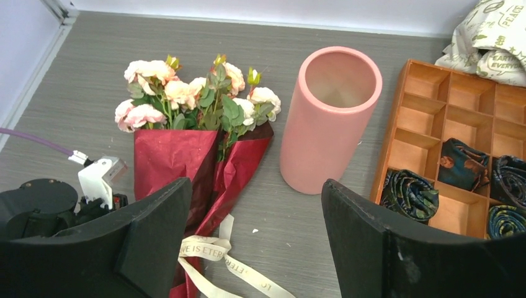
**If this photo were printed as a transparency, would the orange tray seen at (450, 103) appear on the right or left when viewed face-up?
(A) left (B) right**
(B)

**Mirror this picture across its vertical midline: is the orange tray seen at (450, 103) now right or left of centre?
(A) left (B) right**
(A)

